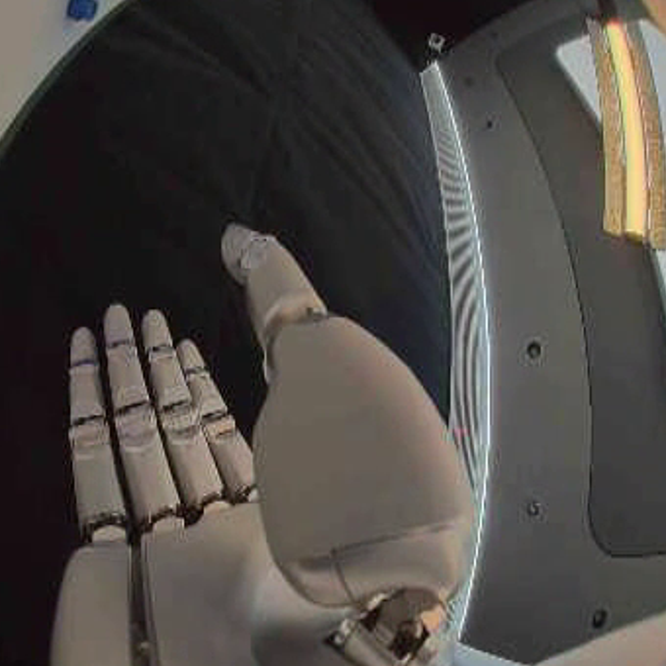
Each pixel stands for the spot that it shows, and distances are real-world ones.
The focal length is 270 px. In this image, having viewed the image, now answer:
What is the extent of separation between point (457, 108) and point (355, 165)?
1.641 metres

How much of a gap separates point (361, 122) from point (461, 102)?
57.26 inches

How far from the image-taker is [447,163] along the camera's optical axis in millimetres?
1904

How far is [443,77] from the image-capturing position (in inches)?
80.05

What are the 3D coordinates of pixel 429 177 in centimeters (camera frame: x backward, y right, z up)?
(-176.9, 72.8, 88.8)

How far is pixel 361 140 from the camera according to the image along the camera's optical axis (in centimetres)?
113.1

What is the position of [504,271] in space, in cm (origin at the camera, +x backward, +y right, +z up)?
(-156.4, 113.0, 32.0)

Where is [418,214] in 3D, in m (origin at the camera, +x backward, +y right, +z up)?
(-1.491, 0.515, 0.551)

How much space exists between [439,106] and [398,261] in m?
1.693

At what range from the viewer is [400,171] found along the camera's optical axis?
4.578 feet

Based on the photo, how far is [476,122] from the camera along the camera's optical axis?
1.769 meters

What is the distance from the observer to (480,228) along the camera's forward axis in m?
1.713

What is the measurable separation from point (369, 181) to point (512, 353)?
3.846ft

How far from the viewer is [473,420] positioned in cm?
144.7

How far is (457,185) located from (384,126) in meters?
0.808

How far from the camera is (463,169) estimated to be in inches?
71.53

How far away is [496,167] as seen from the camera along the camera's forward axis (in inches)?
64.65

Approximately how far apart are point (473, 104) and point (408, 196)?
1.243m
